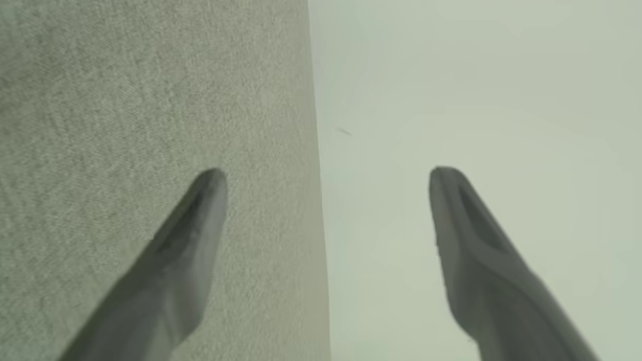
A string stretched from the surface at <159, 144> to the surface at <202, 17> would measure 0.067 m.
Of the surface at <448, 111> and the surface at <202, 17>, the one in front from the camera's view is the surface at <202, 17>.
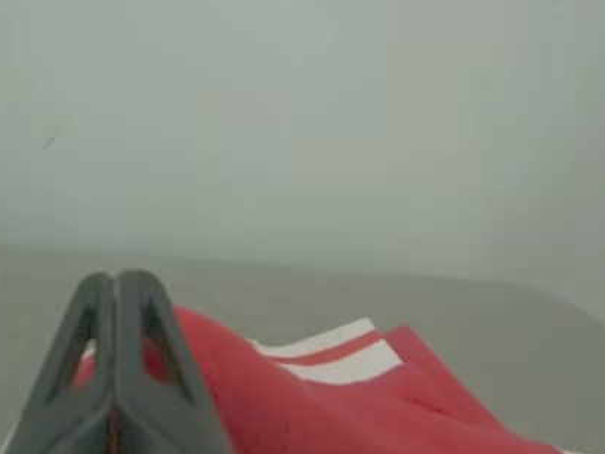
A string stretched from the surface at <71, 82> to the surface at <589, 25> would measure 0.437 m.
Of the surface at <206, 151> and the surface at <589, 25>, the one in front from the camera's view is the surface at <206, 151>.
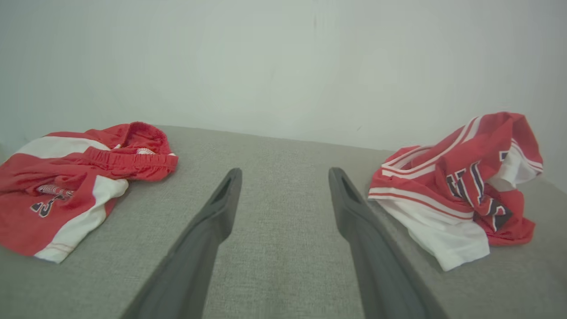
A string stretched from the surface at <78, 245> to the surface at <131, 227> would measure 0.048 m.
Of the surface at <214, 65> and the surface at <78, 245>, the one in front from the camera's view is the surface at <78, 245>.
